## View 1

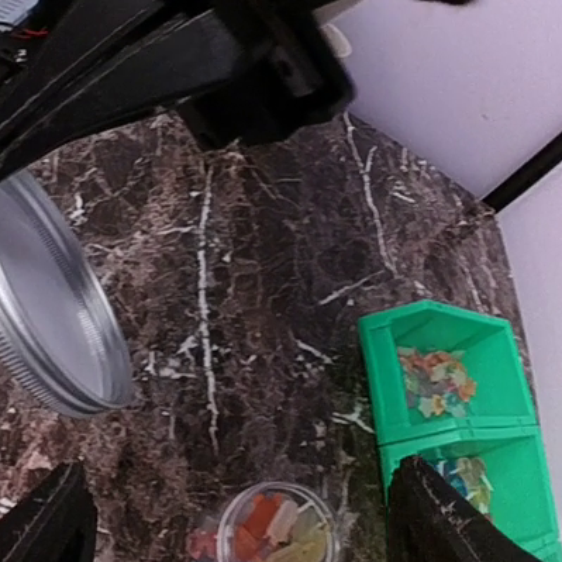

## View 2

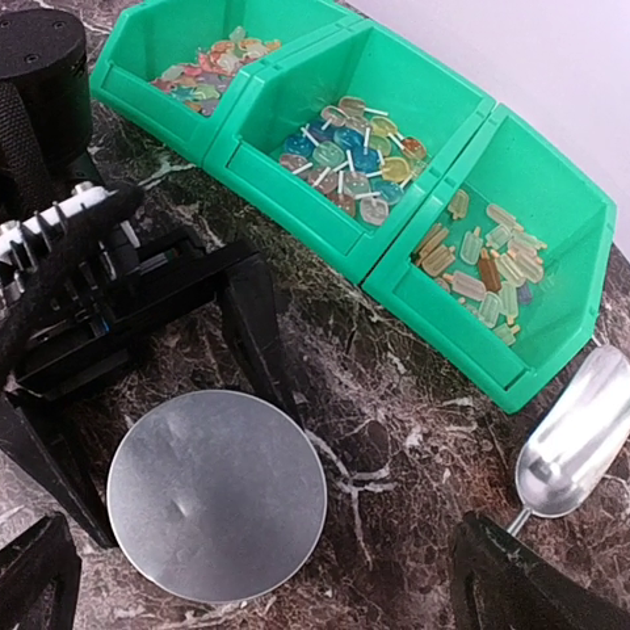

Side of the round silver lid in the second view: left.
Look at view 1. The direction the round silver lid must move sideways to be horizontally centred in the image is right.
